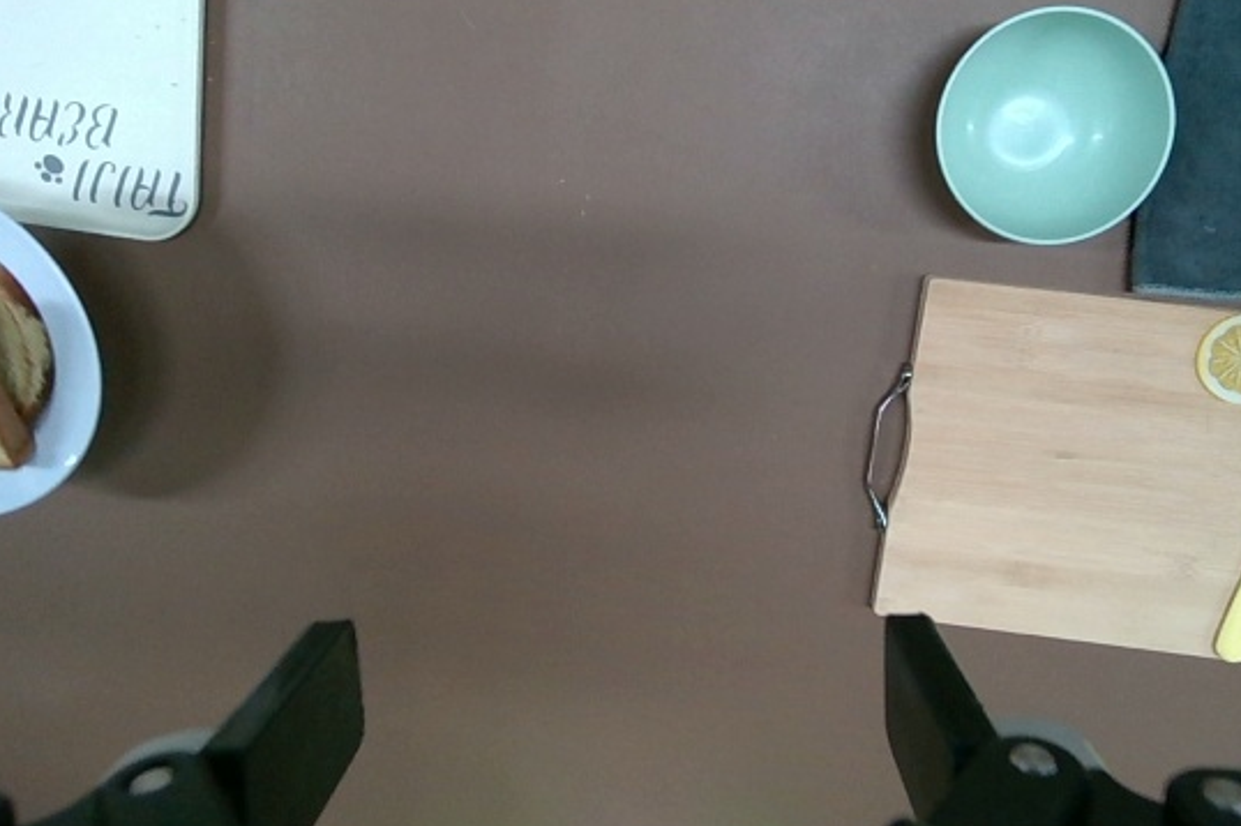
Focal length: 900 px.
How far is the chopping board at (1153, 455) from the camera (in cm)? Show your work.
Real size ≈ 23.7 cm
Opposite edges: (1129, 647), (1173, 304)
Apparent size = sqrt((1173 - 1129)^2 + (647 - 304)^2) = 346 px
Distance from the camera = focal length * real size / apparent size = 900 * 23.7 / 346 = 61.6 cm
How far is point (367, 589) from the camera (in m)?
0.643
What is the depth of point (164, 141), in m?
0.590
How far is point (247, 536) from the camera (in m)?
0.642
